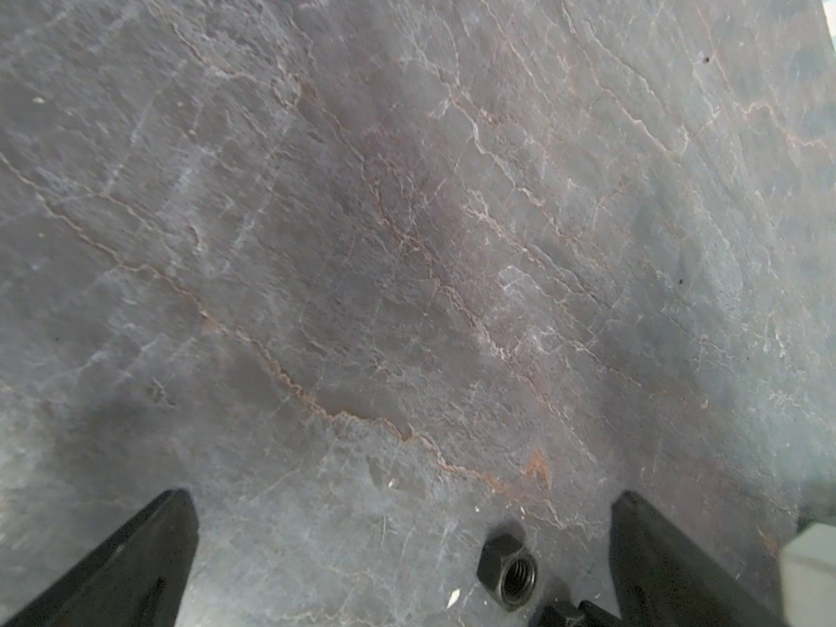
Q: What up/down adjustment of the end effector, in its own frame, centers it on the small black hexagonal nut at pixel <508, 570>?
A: Down 0.085 m
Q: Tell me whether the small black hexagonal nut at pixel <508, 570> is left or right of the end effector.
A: Right
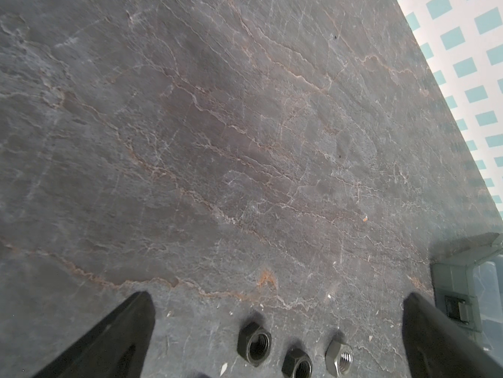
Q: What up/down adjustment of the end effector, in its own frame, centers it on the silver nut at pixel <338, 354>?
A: Down 0.146 m
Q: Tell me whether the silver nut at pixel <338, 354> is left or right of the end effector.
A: Right
